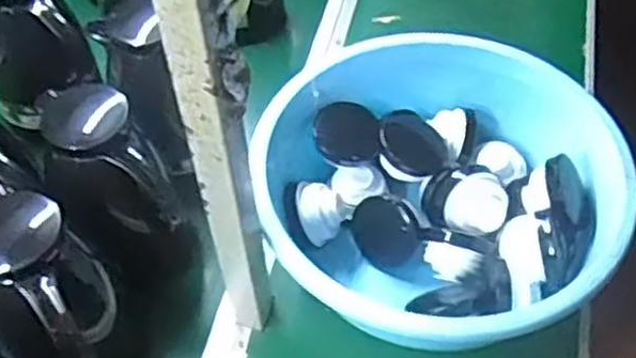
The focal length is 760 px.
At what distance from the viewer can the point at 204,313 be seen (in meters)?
0.904

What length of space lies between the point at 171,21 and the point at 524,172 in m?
0.516

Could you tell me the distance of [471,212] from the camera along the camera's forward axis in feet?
2.583

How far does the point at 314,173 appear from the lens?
2.751 ft

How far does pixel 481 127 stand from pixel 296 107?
0.220m

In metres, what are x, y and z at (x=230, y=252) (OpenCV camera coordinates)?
(-0.077, 0.065, 0.669)

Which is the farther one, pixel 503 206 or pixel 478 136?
pixel 478 136

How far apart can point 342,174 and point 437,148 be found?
11.0 cm

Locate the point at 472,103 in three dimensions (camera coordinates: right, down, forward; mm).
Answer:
(179, -88, 872)

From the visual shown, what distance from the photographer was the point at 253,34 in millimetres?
1101

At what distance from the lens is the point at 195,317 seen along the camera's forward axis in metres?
0.906

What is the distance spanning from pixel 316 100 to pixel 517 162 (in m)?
0.241

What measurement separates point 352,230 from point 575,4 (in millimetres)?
691

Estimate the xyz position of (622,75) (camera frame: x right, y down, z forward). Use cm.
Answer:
(79.5, -27.1, 196.5)

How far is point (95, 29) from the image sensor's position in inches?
30.49

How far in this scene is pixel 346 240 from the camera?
828 mm

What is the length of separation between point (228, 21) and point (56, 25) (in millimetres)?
396

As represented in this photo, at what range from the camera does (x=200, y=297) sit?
2.942 ft

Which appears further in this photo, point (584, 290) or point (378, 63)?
point (378, 63)

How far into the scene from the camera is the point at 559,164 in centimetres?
76.1

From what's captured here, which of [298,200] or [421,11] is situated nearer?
[298,200]

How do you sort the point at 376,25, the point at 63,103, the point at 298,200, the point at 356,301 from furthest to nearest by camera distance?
the point at 376,25 > the point at 298,200 > the point at 63,103 > the point at 356,301

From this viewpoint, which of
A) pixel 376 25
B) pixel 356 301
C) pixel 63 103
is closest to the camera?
pixel 356 301
